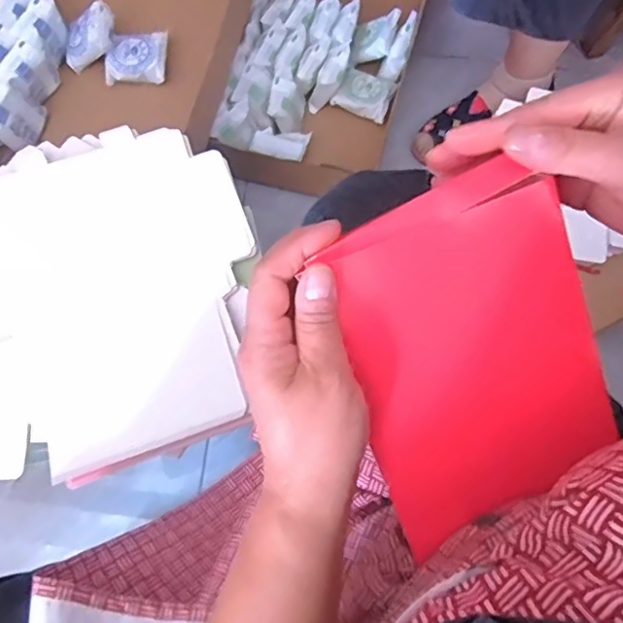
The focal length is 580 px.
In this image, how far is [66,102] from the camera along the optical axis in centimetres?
82.3

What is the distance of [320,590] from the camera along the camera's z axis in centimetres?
26.1

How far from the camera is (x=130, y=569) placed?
0.43 metres

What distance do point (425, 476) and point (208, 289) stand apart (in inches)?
14.73

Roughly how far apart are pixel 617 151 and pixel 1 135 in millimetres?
750

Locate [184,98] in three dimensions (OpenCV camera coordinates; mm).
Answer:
(-173, -289, 783)

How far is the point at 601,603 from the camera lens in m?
0.17

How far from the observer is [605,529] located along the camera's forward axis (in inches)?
7.20

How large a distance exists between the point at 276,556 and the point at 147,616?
17.4 cm

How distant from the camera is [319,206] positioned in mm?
368

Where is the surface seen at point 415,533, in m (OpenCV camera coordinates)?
(0.059, 0.126, 0.333)

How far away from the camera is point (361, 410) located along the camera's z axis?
267mm

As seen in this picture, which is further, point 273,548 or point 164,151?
point 164,151

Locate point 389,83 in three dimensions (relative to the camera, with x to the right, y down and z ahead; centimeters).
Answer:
(12.3, -36.1, 91.4)

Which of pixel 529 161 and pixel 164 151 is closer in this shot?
pixel 529 161

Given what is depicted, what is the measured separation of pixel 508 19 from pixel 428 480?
1.936ft

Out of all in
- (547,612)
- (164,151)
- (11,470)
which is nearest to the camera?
(547,612)

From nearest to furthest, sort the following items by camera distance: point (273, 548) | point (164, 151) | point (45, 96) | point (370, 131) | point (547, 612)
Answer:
point (547, 612), point (273, 548), point (164, 151), point (45, 96), point (370, 131)

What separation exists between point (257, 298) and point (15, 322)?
44.3 cm

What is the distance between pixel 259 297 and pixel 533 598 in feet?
0.53

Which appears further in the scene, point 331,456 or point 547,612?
point 331,456

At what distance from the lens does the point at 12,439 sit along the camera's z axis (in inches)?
23.10

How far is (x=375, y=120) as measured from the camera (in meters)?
0.92
